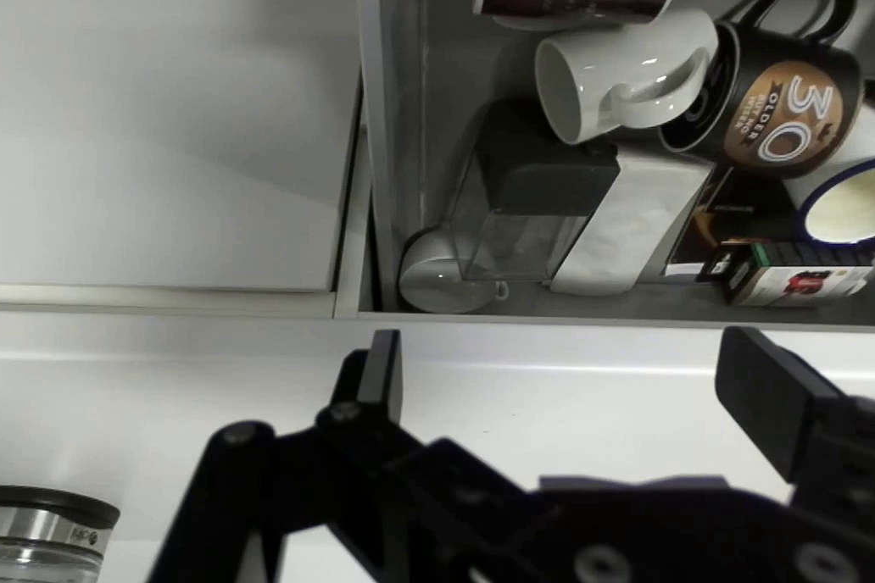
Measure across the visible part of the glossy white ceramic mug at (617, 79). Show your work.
True span: about 11.1 cm
Edges: (538, 95), (712, 60)
Span in the image = sqrt((712 - 538)^2 + (95 - 60)^2) = 177 px
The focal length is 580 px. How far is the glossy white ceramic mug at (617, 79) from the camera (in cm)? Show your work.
Depth = focal length * true span / span in the image = 580 * 11.1 / 177 = 36.4 cm
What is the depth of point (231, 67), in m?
0.561
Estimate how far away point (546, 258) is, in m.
0.494
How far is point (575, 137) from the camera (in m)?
0.381
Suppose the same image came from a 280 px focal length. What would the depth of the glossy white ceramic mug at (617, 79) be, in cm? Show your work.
Depth = focal length * true span / span in the image = 280 * 11.1 / 177 = 17.6 cm
